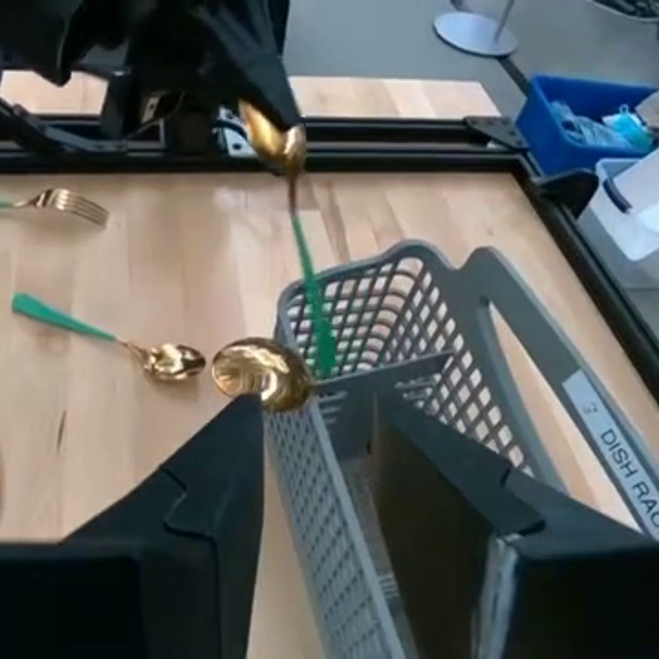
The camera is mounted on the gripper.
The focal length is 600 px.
Along where the gripper points, the separation between its tips and the held spoon seen at (280,154) is 9.0 inches.
Judging by the wrist camera, the tool tip reaches alignment with the held spoon seen at (280,154) by moving up.
